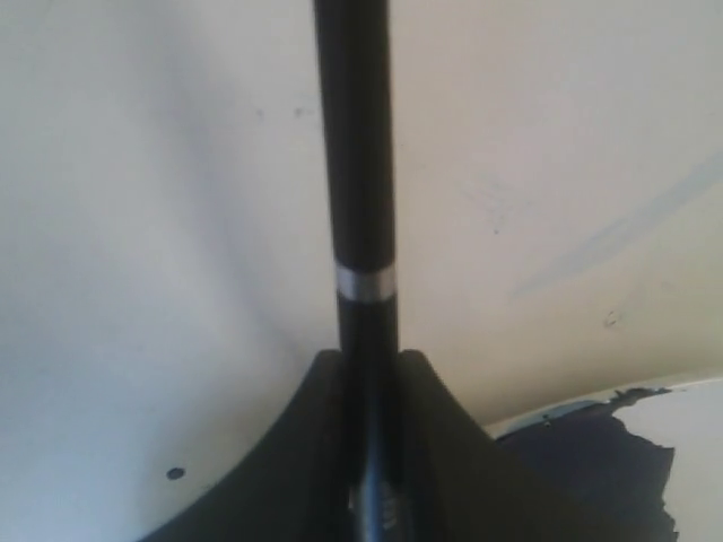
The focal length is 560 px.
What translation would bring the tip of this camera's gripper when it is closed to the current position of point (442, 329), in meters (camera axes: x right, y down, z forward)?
(0.021, -0.010, 0.033)

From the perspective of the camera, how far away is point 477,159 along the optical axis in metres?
0.131

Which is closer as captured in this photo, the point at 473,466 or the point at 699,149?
the point at 473,466

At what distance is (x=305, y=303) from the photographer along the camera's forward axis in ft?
0.448

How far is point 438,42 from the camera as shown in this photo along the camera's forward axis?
11.5 centimetres

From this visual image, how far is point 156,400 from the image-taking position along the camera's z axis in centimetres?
13.7

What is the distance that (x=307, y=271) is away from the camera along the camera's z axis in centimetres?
13.3

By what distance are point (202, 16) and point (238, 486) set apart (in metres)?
0.079

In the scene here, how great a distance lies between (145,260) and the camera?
0.119m

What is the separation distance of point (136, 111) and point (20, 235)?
0.034 m

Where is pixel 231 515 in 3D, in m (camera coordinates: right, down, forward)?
(-0.015, 0.032, 0.065)

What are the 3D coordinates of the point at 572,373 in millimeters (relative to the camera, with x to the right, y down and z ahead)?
(67, 41, 178)

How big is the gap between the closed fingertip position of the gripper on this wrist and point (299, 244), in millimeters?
38

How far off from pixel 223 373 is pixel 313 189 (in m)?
0.053

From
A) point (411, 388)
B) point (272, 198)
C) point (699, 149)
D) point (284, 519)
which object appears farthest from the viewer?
point (699, 149)

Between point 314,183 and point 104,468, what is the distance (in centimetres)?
9.1

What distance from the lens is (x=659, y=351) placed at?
0.185 metres

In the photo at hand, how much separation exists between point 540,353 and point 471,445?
0.319ft

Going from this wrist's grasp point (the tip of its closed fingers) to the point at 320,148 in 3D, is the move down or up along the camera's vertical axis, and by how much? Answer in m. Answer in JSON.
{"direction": "up", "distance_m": 0.054}

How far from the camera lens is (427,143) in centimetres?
12.5

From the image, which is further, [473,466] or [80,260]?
[80,260]

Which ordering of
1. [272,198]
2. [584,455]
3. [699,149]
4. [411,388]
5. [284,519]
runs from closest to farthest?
[284,519], [411,388], [272,198], [699,149], [584,455]

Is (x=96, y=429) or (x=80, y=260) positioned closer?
(x=80, y=260)

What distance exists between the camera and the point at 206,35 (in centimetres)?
10.3

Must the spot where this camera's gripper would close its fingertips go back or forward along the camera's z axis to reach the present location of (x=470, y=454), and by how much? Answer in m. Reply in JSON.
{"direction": "back", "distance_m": 0.042}

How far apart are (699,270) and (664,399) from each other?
4.7 cm

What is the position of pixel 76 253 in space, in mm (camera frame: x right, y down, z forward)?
(-58, 2, 114)
